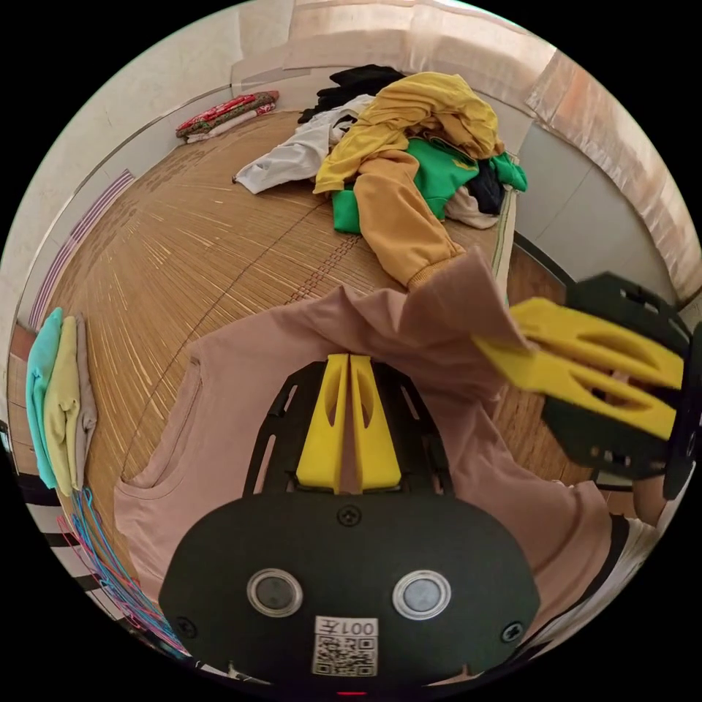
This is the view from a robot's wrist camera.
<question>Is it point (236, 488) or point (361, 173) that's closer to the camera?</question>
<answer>Point (236, 488).</answer>
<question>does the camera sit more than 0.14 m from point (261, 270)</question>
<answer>Yes.</answer>
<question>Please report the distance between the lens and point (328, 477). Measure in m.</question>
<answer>About 0.062 m.</answer>
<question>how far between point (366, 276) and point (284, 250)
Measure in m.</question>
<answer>About 0.115 m.</answer>
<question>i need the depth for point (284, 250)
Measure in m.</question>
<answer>About 0.234 m.</answer>
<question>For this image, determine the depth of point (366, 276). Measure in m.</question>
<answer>About 0.219 m.</answer>
